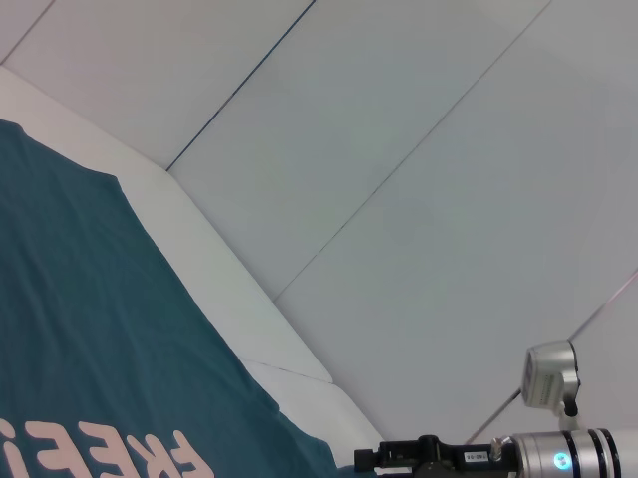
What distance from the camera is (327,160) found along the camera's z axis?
1049mm

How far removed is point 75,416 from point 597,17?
2.913 feet

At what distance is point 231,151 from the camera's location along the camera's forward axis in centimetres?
114.4

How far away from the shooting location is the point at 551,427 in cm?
78.5

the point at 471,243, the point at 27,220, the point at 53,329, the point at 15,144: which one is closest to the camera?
the point at 53,329

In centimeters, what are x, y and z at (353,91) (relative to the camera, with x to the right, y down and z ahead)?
(7.1, -26.5, 105.8)

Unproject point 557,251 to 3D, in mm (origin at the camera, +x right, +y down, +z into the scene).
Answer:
(337, 12, 842)

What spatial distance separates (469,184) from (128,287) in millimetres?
546

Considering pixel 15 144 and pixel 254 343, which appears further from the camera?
pixel 254 343

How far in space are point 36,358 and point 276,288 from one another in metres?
0.64

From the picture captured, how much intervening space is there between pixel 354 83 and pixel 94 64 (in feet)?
1.41

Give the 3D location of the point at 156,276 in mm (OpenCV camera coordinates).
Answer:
(-175, 37, 680)

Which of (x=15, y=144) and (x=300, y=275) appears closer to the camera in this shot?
(x=15, y=144)

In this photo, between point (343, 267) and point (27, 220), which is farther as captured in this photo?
point (343, 267)

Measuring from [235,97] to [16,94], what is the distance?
0.43m

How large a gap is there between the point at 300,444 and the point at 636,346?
46.5 cm

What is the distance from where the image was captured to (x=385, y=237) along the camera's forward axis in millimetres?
964

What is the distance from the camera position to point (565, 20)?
923 mm

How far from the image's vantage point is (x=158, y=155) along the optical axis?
116.0cm

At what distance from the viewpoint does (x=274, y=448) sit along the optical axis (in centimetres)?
54.6

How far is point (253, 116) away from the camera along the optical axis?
114.1cm

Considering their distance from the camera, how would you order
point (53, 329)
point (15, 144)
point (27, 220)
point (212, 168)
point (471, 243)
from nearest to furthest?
point (53, 329)
point (27, 220)
point (15, 144)
point (471, 243)
point (212, 168)

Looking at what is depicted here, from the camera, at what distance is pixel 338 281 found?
38.58 inches
